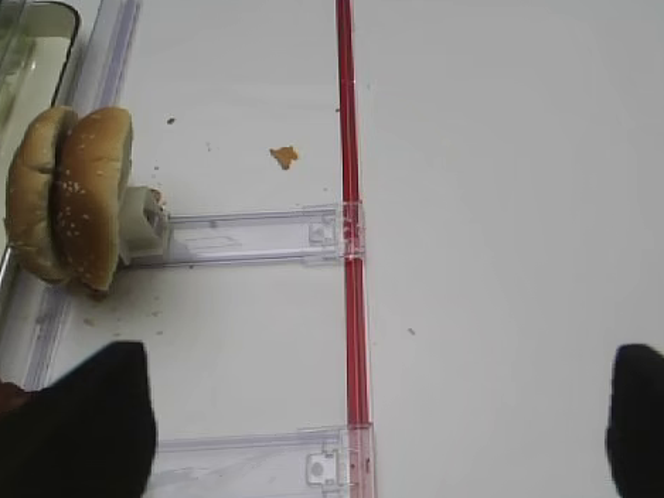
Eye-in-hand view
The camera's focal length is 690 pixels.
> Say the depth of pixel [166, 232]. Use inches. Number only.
16.0
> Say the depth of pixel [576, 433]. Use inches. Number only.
13.1
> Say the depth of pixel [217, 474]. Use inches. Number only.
13.3
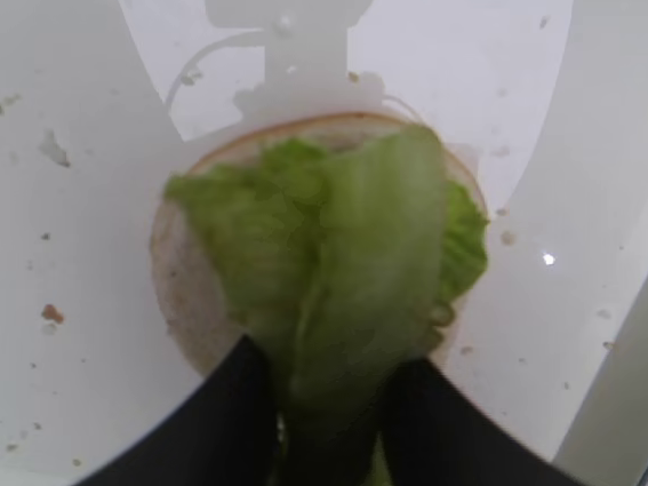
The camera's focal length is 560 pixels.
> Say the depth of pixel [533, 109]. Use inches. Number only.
5.5
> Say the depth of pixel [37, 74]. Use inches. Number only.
5.3
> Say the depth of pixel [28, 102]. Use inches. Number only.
5.3
